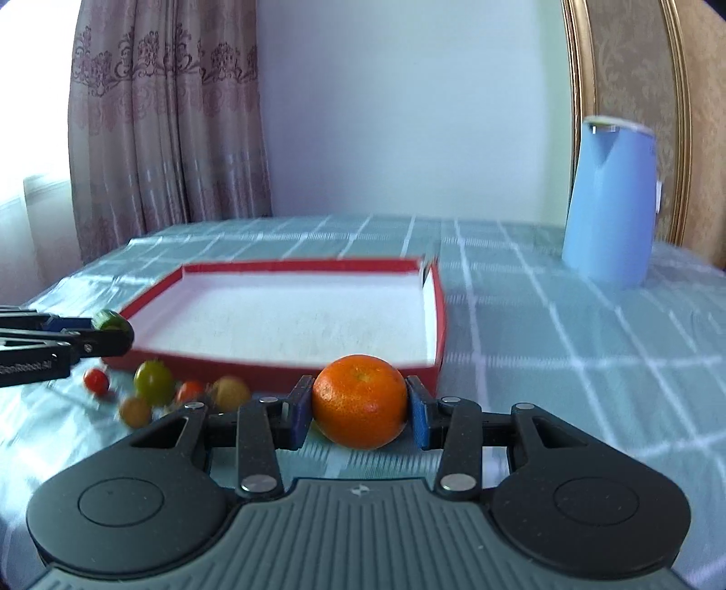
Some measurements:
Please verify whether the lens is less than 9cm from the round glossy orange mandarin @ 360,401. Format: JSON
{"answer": false}

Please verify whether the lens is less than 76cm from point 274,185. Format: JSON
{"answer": false}

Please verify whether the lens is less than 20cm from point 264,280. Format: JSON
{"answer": false}

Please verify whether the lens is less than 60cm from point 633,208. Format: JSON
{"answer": true}

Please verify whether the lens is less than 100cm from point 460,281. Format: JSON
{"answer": true}

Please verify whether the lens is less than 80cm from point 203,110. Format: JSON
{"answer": false}

